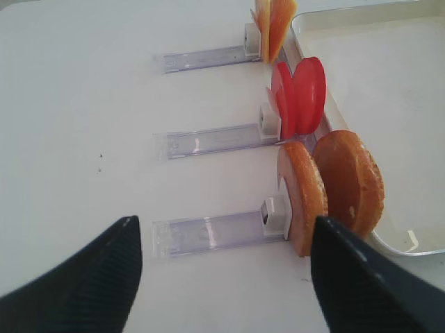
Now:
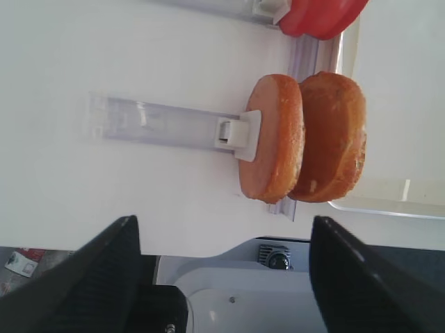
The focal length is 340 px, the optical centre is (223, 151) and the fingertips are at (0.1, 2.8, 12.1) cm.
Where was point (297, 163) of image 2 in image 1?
[318, 182]
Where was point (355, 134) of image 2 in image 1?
[357, 151]
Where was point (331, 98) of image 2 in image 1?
[331, 145]
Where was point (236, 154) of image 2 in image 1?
[284, 232]
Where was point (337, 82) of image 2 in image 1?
[331, 135]
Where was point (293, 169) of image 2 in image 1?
[317, 186]
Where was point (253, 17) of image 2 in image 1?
[263, 142]
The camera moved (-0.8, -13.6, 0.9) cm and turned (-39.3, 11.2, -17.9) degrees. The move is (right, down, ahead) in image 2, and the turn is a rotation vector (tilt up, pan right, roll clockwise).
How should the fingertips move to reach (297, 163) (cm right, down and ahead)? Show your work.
Match in image 1: (318, 182)
Lens distortion: small
Without the rotation = (318, 182) rotated by (39.3, -11.2, 17.9) degrees = (282, -48)
Shift in y = -48 - 163 = -211 px
Pixels from centre = -48 - 151 = -199 px
Depth = (focal length × move down - pixels from centre × move ahead) / shift = (340 × (-13.6) - (-199) × 0.9) / (-211) = (-4624 - (-179.1)) / (-211) = -4444.9 / (-211) = 21.1 cm
Right of the camera = (x - centre x) × depth / focal length = (297 - 223) × 21.1 / 340 = 4.6 cm
Down from the camera = (y - centre y) × depth / focal length = (163 - 151) × 21.1 / 340 = 0.7 cm
Offset = (right, down, depth) - fingertips = (4.6, 0.7, 21.1) - (0.1, 2.8, 12.1) = (4.5, -2.1, 9.0) cm
Between the fingers? no
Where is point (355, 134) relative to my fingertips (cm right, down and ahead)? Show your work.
Match in image 1: (357, 151)
Lens distortion: small
Without the rotation = (357, 151) rotated by (39.3, -11.2, 17.9) degrees = (338, -69)
Shift in y = -69 - 134 = -203 px
Pixels from centre = -69 - 151 = -220 px
Depth = (focal length × move down - pixels from centre × move ahead) / shift = (340 × (-13.6) - (-220) × 0.9) / (-203) = (-4624 - (-198)) / (-203) = -4426 / (-203) = 21.8 cm
Right of the camera = (x - centre x) × depth / focal length = (355 - 223) × 21.8 / 340 = 8.5 cm
Down from the camera = (y - centre y) × depth / focal length = (134 - 151) × 21.8 / 340 = -1.1 cm
Offset = (right, down, depth) - fingertips = (8.5, -1.1, 21.8) - (0.1, 2.8, 12.1) = (8.4, -3.9, 9.7) cm
Between the fingers? no
